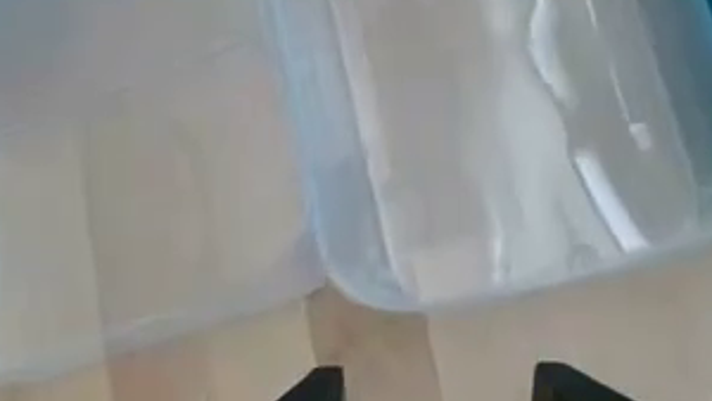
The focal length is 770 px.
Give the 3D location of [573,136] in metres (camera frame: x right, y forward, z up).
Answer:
(0.087, 0.310, 0.025)

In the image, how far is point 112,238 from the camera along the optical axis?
347 millimetres

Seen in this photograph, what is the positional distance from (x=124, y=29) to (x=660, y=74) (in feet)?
0.794

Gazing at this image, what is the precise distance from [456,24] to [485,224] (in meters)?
0.088

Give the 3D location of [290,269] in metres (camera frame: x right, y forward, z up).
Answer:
(-0.027, 0.323, -0.029)

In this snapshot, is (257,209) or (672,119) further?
(257,209)

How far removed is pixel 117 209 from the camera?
0.351 meters

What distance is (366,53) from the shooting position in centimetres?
34.1

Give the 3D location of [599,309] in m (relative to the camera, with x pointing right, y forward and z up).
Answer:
(0.093, 0.289, -0.042)

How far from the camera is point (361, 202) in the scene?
324 mm

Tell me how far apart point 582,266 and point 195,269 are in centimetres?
16.2

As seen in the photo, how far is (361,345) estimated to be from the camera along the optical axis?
0.307 metres

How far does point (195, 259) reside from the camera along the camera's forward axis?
0.335 metres

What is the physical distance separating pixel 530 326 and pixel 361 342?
0.067 meters

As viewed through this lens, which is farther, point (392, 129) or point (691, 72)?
point (392, 129)

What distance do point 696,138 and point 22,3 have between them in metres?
0.321

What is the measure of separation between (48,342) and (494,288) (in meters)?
0.200

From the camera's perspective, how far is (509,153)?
0.314m

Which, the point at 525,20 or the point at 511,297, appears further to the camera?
the point at 525,20

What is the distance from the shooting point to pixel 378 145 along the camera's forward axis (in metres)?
0.329

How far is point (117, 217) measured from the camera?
0.350m
